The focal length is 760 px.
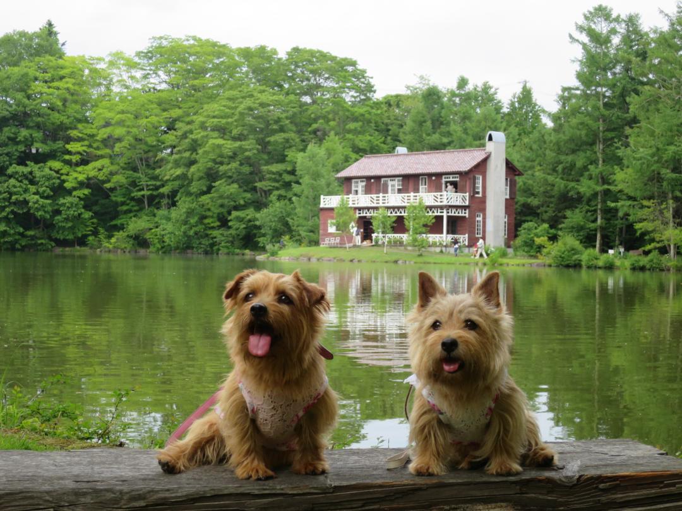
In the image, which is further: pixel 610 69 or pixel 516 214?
pixel 516 214

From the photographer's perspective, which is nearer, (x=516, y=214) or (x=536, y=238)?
(x=536, y=238)

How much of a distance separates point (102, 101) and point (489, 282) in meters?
62.5

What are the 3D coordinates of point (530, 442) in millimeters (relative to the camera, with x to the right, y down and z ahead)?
(815, 804, 3281)

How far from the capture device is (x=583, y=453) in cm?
334

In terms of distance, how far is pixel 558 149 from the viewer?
4634 cm

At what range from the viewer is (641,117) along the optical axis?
128 ft

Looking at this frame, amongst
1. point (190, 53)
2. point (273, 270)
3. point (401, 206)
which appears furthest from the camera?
point (190, 53)

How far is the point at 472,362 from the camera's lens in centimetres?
299

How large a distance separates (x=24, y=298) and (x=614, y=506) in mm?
17138

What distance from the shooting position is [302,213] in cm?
5266

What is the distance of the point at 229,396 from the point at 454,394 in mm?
925

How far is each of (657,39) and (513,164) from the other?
15.6 m

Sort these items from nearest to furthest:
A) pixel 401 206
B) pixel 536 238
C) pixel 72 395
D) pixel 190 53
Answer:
1. pixel 72 395
2. pixel 536 238
3. pixel 401 206
4. pixel 190 53

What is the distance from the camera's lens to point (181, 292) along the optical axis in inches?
817

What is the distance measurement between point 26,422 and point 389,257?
37368 millimetres

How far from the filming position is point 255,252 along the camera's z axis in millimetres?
54812

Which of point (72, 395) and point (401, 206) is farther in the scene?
point (401, 206)

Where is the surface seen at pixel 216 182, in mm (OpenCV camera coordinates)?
(-9385, -5536, 57469)

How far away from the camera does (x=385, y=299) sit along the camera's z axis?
19719 mm

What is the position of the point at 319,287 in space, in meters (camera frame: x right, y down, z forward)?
(-0.09, 0.14, 3.25)

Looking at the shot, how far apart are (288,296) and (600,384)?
288 inches

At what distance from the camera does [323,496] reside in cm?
282
